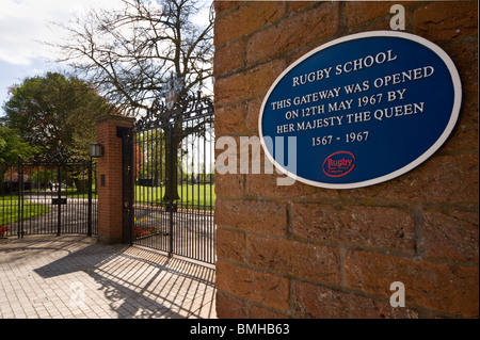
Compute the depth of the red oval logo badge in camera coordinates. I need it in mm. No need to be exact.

Approximately 531 mm

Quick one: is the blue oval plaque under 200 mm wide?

No

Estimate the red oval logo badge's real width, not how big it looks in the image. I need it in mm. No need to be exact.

Approximately 56 mm

